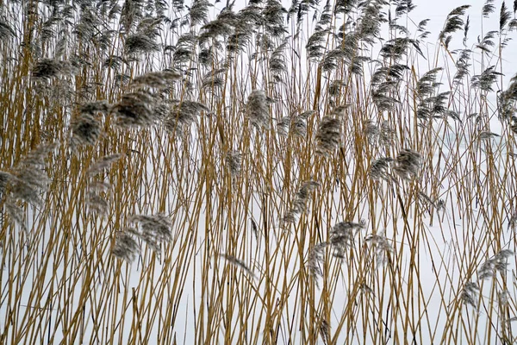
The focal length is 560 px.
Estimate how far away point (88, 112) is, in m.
2.255
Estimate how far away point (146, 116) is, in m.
2.151
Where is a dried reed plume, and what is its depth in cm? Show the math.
Pixel: (156, 79)
Endpoints: (131, 83), (180, 76)
Size in the image = √((180 - 131)² + (83 - 76)²) = 49 px
Physical size ≈ 19.0 cm
Distance = focal length × physical size / size in the image = 560 × 19.0 / 49 = 217.1 cm
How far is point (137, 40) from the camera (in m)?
3.055
